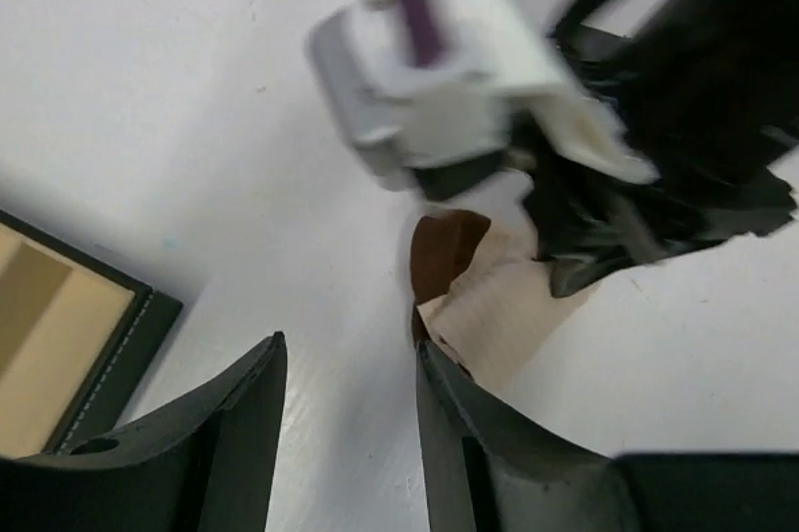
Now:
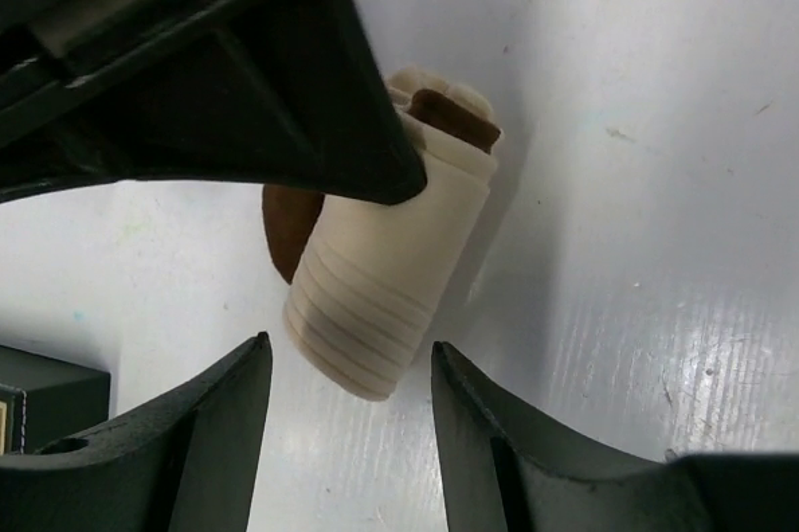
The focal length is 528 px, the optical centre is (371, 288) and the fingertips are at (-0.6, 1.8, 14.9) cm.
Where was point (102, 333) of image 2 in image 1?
[189, 267]
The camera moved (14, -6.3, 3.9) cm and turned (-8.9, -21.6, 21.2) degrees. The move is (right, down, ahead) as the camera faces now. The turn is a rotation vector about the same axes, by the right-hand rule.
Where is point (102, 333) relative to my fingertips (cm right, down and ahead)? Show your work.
Match in image 1: (189, 267)
Lens distortion: small
With the camera's turn undone = (189, 267) rotated by (8.9, 21.6, -21.2) degrees = (380, 217)
Parallax in x = 380 - 102 = 278 px
Pixels from centre = 380 - 371 = 9 px
Depth = (focal length × move right - pixels from centre × move ahead) / parallax = (528 × 14 - 9 × 3.9) / 278 = (7392 - 35.1) / 278 = 7356.9 / 278 = 26.5 cm
Right of the camera ≈ -13.7 cm
Down from the camera ≈ 2.3 cm
Offset = (right, down, depth) - fingertips = (-13.7, 2.3, 26.5) - (-0.6, 1.8, 14.9) = (-13.1, 0.5, 11.6) cm
Would the fingertips close on that exact spot? no
